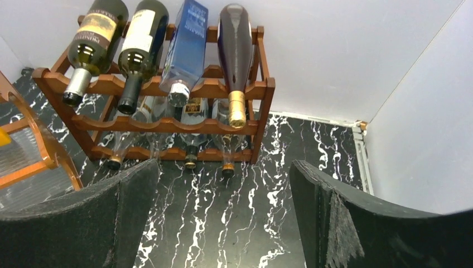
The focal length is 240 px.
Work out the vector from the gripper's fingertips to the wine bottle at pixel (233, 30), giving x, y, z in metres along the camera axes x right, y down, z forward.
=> (0.002, -0.233, 0.341)
